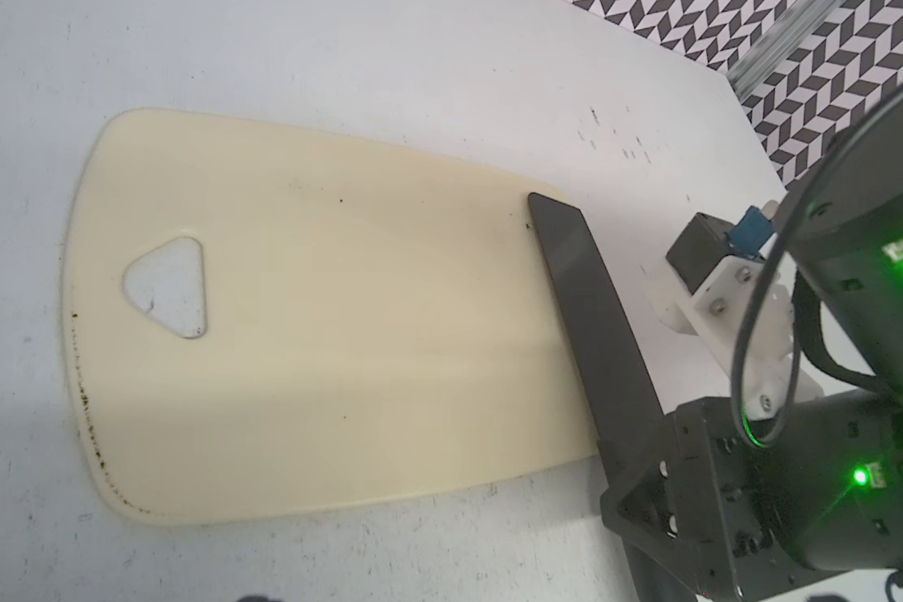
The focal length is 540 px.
The span of the cream cutting board at (378, 372) from edge to edge is 0.262 meters.
Looking through the camera, the cream cutting board at (378, 372) is about 0.273 meters away.
